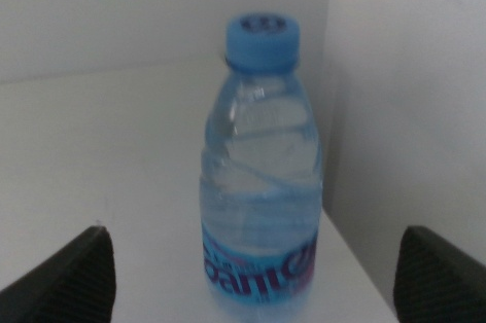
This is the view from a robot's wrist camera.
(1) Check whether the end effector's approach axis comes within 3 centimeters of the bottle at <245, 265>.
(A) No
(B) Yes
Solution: (A) No
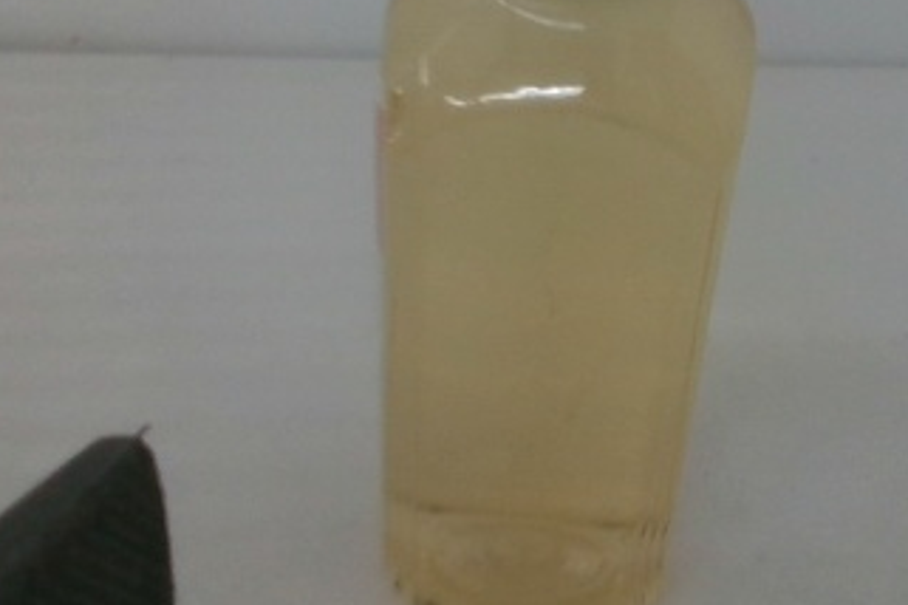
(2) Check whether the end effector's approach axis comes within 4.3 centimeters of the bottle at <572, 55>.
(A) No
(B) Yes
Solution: (B) Yes
